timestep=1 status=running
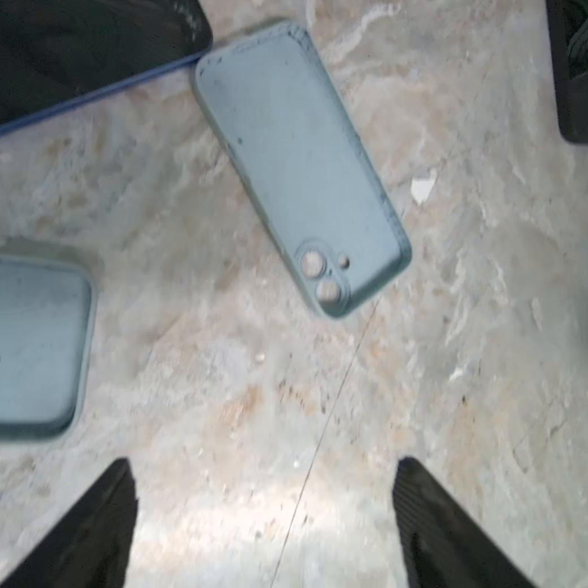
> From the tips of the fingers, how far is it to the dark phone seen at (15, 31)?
about 19.8 centimeters
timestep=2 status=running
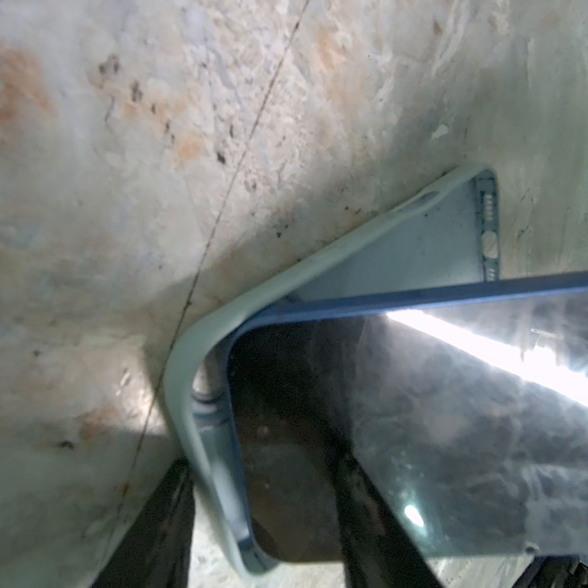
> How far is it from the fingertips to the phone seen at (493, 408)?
about 5.7 centimeters
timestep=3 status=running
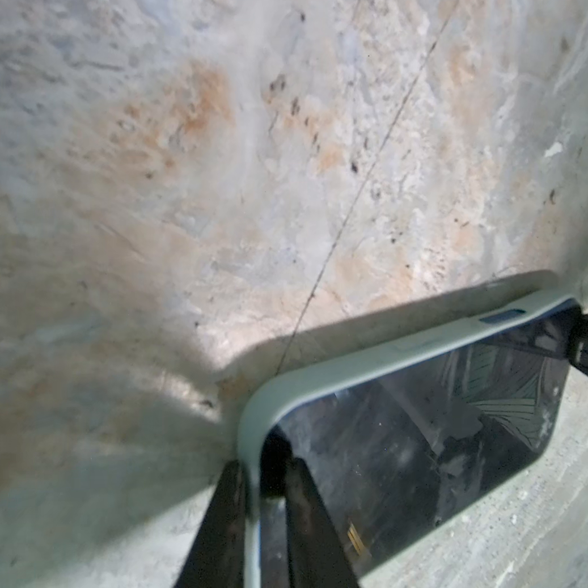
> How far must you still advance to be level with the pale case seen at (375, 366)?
about 1.8 centimeters
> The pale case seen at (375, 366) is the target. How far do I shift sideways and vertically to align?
3.1 centimeters right, then 1.7 centimeters up
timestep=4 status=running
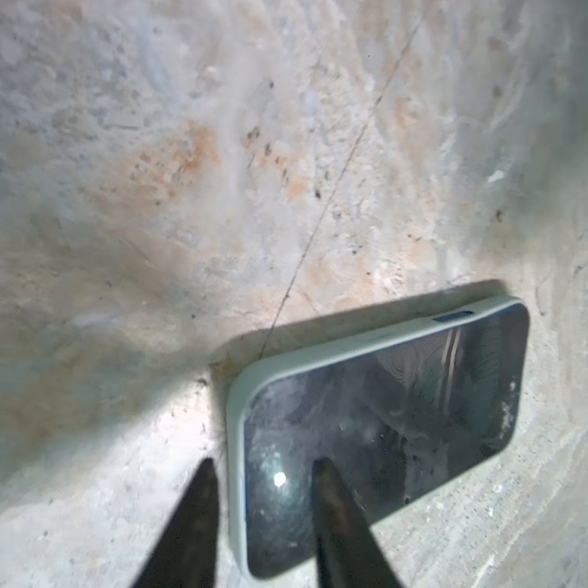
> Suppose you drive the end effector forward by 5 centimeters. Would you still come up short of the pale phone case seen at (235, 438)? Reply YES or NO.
NO
